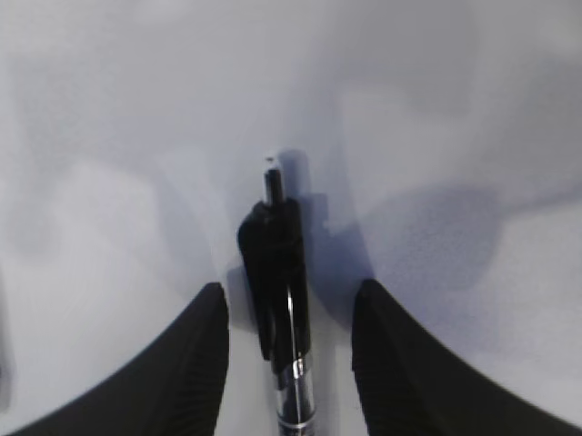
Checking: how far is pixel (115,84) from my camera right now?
about 103 mm

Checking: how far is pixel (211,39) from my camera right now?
about 97 mm

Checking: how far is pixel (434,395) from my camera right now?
about 69 mm

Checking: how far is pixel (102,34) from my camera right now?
about 99 mm

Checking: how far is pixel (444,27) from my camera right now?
about 91 mm

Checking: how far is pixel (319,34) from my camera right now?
about 94 mm

